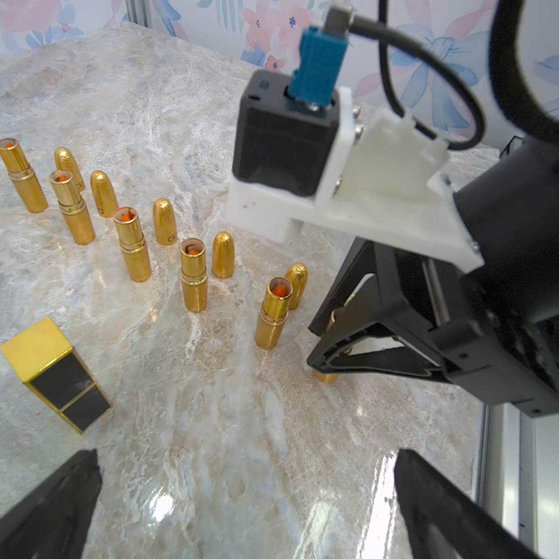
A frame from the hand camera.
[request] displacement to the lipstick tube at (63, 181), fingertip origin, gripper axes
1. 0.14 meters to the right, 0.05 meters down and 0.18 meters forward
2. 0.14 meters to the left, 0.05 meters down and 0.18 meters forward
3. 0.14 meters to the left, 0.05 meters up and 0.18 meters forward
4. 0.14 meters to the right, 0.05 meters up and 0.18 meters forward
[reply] 3. 0.14 meters to the left, 0.05 meters up and 0.18 meters forward
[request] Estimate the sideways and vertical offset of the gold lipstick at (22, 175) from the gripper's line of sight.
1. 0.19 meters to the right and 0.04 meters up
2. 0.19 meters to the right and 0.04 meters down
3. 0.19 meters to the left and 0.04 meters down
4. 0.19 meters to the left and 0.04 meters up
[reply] 4. 0.19 meters to the left and 0.04 meters up
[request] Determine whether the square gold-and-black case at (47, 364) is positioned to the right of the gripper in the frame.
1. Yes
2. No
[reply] 2. No
